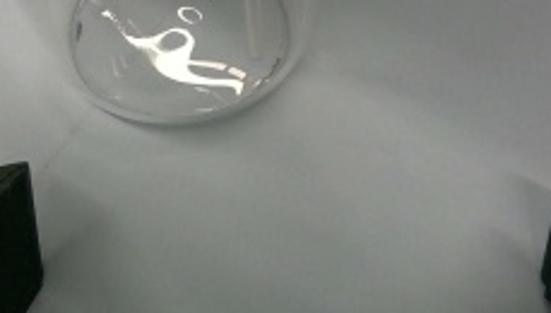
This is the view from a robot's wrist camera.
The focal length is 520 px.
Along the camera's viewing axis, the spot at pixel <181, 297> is 94 mm out.
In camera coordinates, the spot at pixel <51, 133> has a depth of 106 mm.
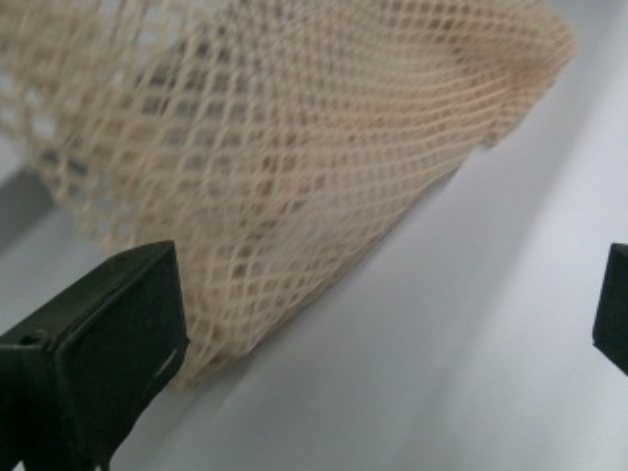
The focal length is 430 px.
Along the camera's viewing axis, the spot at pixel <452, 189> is 190 mm out.
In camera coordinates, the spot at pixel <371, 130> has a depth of 183 mm.
